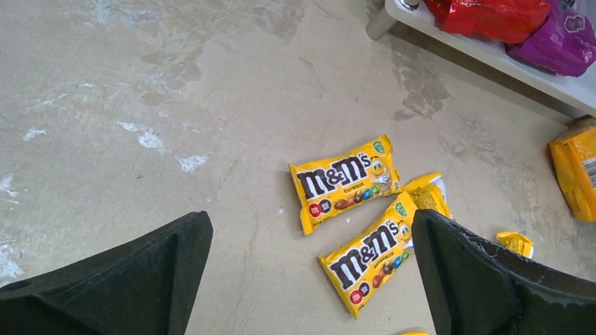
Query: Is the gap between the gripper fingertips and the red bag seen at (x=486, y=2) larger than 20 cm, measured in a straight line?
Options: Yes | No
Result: Yes
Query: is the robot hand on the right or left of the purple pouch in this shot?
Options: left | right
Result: left
